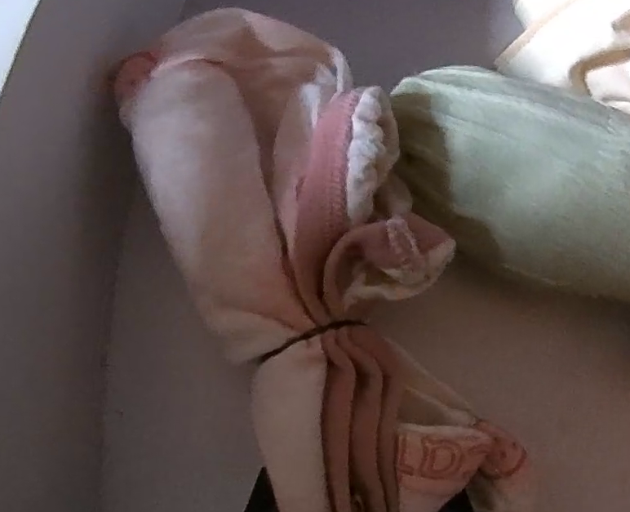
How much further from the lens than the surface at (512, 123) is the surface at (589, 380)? Approx. 1.2 inches.
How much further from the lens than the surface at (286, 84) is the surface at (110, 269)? Approx. 1.2 inches.
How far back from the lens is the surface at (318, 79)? Approx. 4.7 inches.
